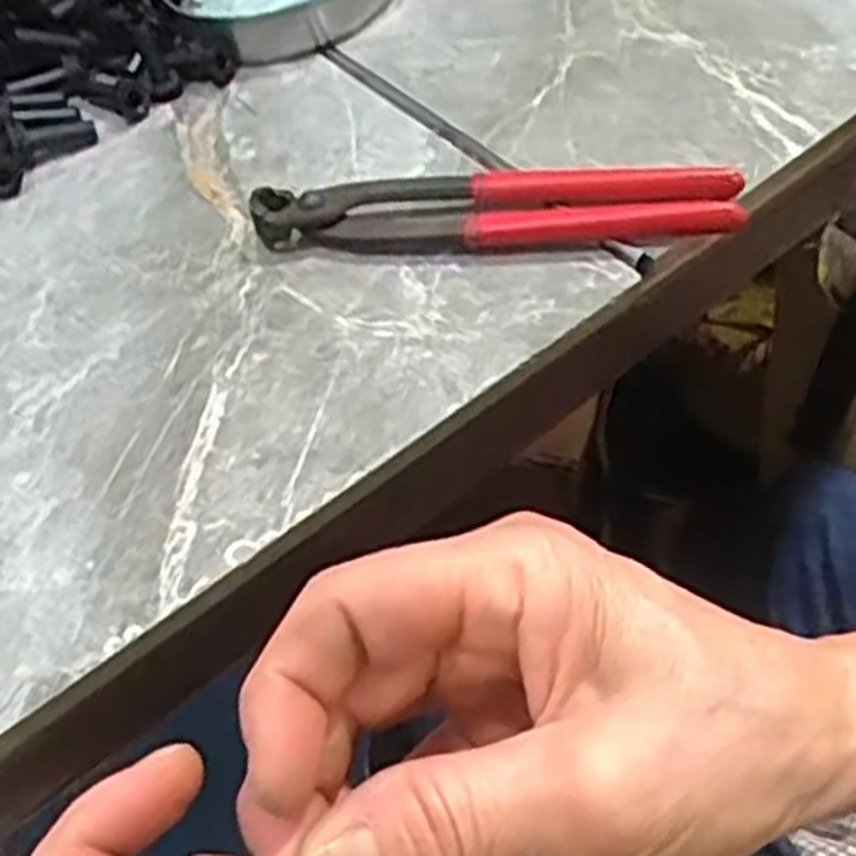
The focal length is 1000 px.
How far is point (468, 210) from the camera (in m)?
0.409
